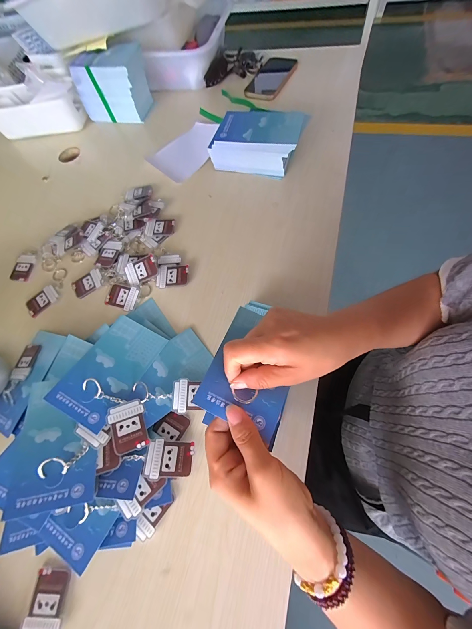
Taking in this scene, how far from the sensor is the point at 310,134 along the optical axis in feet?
1.516

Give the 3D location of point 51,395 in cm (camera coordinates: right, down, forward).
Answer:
(-21.7, 9.5, 29.1)

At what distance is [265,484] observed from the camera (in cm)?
18.4

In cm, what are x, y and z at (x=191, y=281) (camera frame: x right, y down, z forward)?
(-7.0, -5.2, 38.3)

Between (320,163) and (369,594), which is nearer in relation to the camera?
(369,594)

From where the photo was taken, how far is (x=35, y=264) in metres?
0.439

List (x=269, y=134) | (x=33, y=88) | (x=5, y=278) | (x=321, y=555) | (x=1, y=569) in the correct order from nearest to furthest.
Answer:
(x=321, y=555)
(x=1, y=569)
(x=269, y=134)
(x=5, y=278)
(x=33, y=88)

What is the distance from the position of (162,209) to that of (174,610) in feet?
1.734

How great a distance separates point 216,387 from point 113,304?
0.247m

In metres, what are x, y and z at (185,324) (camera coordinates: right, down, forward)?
(-0.073, 0.015, 0.358)

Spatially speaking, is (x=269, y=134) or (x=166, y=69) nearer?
(x=269, y=134)

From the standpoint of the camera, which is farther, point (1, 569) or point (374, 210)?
point (374, 210)

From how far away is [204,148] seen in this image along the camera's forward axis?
50.1 cm

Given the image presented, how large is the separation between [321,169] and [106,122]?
522mm

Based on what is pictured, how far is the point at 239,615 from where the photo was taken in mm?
241

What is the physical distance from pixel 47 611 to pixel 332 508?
0.386 meters

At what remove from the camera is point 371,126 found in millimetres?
1664

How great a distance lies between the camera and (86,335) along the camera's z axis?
1.227ft

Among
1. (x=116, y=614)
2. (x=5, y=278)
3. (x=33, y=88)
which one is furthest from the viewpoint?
(x=33, y=88)

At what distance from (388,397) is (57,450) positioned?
0.400 m

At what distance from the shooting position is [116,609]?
24.7cm

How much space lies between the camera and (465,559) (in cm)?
18.2

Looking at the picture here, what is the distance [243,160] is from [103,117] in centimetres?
40.4
